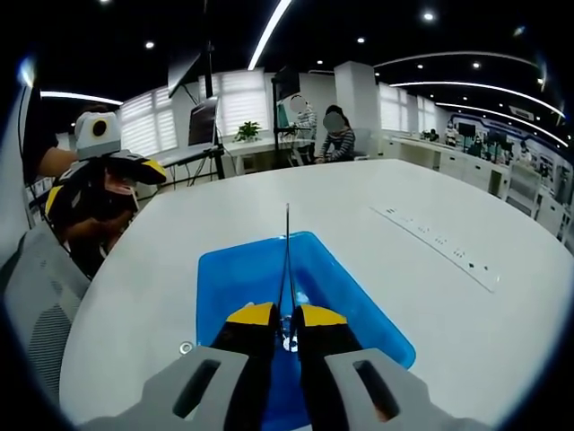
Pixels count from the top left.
Does the camera see the point at (374, 241) from a shorter distance than the point at (230, 255)? Return a boolean.
False
For this image, determine the depth of the point at (410, 233). Tell me briefly.
About 26.9 cm.
How far is the point at (169, 109) from where the picture was taken? Answer in a sentence.
I'd estimate 314.7 cm.
